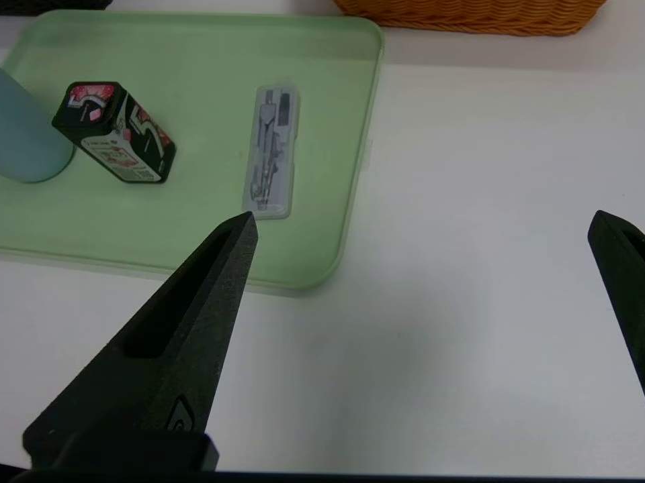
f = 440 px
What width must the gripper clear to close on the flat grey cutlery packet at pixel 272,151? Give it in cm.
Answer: Close to 3.7 cm.
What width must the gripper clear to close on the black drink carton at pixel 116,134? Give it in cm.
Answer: Close to 5.3 cm.
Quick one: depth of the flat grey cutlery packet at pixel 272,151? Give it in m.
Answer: I'd estimate 0.355 m.
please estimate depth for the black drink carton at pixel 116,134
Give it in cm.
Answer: About 30.4 cm from the camera.
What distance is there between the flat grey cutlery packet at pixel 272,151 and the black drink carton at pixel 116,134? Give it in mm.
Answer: The distance is about 110 mm.
